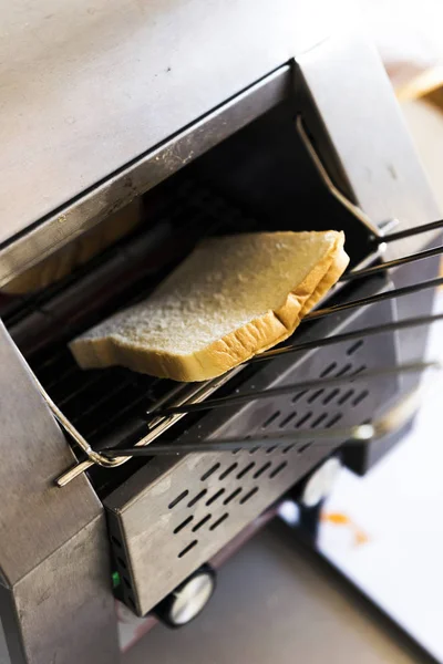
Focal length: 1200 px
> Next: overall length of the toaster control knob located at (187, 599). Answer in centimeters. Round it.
4 centimeters
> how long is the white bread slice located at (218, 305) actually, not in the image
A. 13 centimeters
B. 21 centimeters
A
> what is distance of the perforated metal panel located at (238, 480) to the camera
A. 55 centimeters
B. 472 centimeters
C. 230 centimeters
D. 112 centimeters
A
